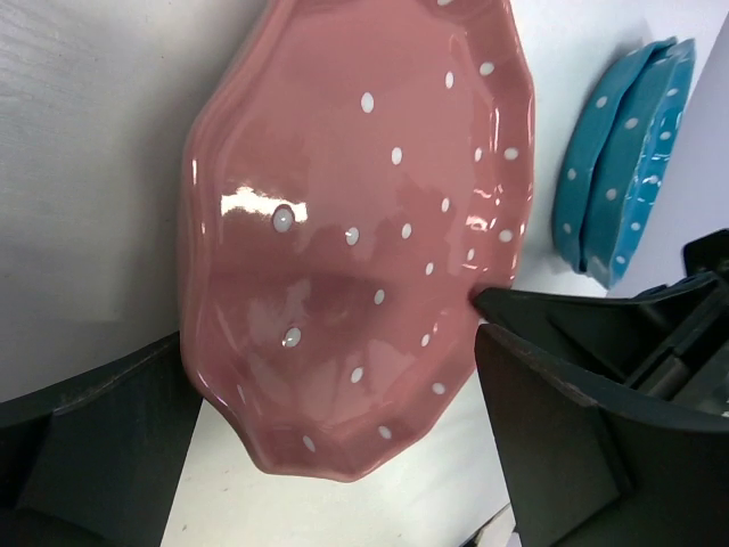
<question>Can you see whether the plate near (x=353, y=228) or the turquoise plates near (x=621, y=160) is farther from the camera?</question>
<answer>the turquoise plates</answer>
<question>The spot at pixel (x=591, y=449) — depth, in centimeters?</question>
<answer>7.5 centimeters</answer>
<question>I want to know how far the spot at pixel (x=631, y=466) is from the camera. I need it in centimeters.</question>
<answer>6.4 centimeters</answer>
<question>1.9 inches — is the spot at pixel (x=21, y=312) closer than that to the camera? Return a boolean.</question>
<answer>false</answer>
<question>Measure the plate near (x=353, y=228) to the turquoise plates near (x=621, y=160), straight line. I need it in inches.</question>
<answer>8.7 inches</answer>
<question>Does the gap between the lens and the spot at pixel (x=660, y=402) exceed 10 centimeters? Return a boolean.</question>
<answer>false</answer>
